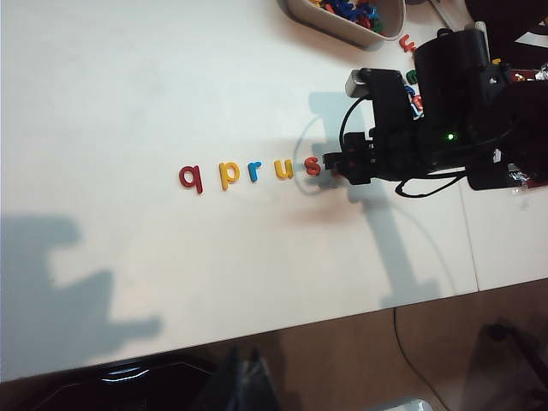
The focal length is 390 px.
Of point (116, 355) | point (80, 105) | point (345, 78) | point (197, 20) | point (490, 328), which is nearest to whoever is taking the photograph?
point (116, 355)

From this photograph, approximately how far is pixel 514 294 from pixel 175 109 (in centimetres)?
181.7

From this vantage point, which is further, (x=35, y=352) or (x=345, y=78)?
(x=345, y=78)

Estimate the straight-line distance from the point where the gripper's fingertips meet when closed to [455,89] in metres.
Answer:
0.314

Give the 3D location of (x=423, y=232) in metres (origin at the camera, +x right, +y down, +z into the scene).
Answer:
(0.210, 0.038, 0.577)

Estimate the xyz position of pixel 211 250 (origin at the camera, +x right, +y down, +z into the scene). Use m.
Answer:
(-0.078, 0.049, 0.437)

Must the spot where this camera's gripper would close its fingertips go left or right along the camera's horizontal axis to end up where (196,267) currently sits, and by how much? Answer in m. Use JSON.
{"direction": "left", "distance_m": 0.084}

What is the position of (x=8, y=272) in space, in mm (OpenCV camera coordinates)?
(-247, 60, 354)

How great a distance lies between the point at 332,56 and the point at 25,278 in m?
0.466

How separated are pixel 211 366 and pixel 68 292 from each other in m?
0.752

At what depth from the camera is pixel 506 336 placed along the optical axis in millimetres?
1677

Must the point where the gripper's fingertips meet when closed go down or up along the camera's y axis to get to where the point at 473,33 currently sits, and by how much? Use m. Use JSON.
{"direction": "up", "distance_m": 0.181}

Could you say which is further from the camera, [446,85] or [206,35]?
[206,35]

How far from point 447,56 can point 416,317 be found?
1337 millimetres

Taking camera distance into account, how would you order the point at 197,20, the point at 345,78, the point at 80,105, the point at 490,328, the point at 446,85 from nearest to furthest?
the point at 446,85 < the point at 80,105 < the point at 197,20 < the point at 345,78 < the point at 490,328

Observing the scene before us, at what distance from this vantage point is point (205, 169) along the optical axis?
1.476ft

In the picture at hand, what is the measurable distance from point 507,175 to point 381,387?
98.3 cm

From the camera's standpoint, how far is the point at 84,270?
1.247 ft

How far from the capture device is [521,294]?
5.805 ft

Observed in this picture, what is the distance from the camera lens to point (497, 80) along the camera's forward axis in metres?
0.325

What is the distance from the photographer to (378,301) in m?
0.520

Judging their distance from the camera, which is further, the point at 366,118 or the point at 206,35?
the point at 366,118

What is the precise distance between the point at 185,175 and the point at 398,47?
413 millimetres

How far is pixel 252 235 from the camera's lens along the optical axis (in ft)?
1.510

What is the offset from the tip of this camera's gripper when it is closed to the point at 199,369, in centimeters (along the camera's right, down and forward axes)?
(-19.0, 36.1, 86.1)

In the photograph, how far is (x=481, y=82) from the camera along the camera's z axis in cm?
31.4

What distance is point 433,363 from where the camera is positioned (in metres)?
1.486
